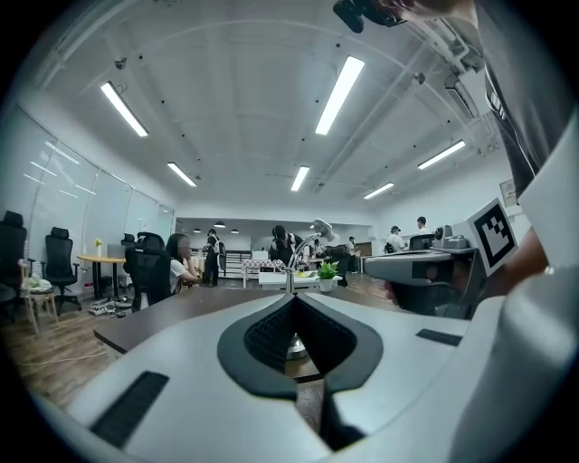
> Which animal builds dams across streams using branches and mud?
The beaver
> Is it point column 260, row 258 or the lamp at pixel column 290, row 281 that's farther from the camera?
point column 260, row 258
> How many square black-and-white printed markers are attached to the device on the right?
Just one
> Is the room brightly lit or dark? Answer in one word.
Bright
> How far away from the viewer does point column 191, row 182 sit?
3.05 m
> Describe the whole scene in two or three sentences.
This is a wide, fisheye view of an open office or workshop with white walls, a wooden floor and strip lights on the ceiling. A gripper with dark padded jaws fills the foreground in front of a dark table with a small green plant on it. Several people are around the room, along with office chairs and other tables.
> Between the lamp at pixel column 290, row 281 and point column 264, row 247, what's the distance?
5.35 m
